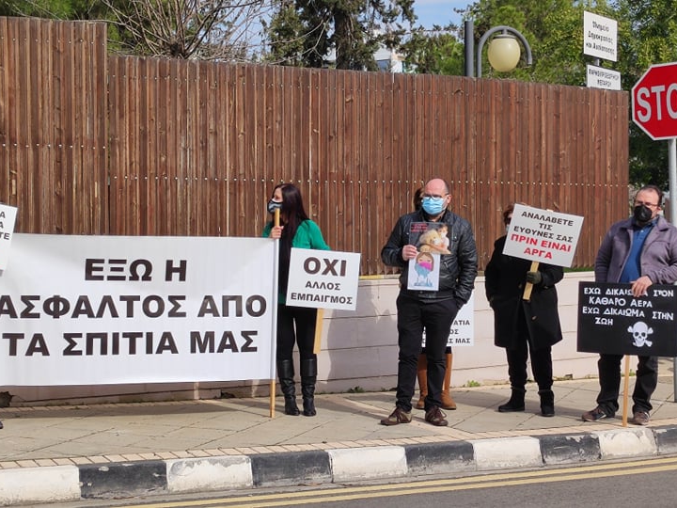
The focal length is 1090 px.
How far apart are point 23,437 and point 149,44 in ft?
37.0

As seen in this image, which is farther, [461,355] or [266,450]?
[461,355]

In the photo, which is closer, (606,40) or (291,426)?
(291,426)

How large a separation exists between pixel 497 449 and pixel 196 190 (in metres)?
3.58

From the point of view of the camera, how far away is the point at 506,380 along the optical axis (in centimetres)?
1029

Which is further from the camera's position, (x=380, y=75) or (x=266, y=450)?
(x=380, y=75)

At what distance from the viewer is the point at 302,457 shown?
6.78m

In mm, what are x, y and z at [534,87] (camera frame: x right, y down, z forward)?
(1990, -1695, 11032)

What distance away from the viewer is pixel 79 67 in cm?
889

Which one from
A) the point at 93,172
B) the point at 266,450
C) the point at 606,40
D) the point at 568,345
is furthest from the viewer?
the point at 606,40

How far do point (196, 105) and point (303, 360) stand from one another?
249 cm

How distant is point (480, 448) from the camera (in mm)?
7248

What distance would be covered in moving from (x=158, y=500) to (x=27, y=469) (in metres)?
0.76

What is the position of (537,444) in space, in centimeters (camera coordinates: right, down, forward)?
(135, 130, 739)

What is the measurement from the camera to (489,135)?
10.7 m

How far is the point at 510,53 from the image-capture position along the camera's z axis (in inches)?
628

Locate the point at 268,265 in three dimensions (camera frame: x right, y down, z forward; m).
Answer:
(-0.52, 0.09, 8.14)

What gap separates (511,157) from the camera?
1084cm

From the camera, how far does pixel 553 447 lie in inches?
292

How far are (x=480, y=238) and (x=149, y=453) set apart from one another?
4856 millimetres

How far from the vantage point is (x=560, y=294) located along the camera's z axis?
10.4 metres

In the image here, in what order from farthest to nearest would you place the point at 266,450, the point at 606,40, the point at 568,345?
the point at 606,40 > the point at 568,345 > the point at 266,450

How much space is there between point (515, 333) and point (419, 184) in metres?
2.27
